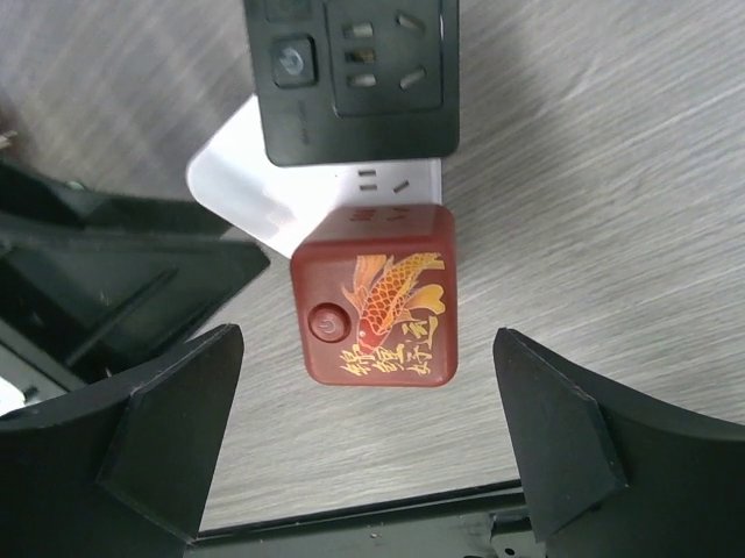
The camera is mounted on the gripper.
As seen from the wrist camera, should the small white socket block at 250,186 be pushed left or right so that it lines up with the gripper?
right
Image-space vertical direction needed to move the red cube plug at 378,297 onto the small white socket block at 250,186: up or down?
up
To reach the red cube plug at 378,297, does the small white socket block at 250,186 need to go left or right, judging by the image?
right
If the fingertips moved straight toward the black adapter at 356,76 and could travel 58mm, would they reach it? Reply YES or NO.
NO
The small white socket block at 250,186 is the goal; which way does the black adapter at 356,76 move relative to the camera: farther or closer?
farther
